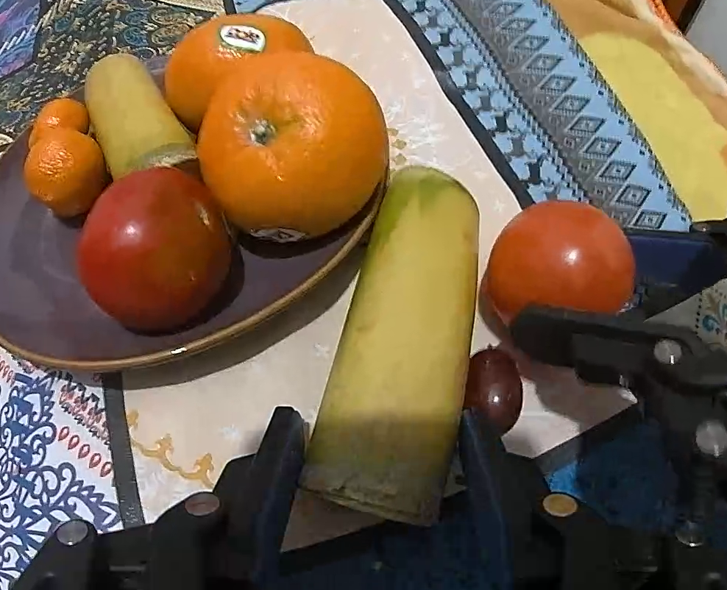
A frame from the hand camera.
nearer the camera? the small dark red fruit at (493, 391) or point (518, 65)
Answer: the small dark red fruit at (493, 391)
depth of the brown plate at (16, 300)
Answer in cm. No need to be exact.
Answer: 13 cm
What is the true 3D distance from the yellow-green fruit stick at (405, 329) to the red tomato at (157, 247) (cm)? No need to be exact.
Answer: 7 cm
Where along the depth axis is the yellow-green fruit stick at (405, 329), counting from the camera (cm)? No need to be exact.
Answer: 12 cm
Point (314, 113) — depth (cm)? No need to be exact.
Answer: 12 cm
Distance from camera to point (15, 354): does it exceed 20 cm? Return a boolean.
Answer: false
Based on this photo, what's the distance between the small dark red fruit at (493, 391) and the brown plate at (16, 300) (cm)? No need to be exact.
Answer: 17 cm
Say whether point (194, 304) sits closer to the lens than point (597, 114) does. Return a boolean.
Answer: true
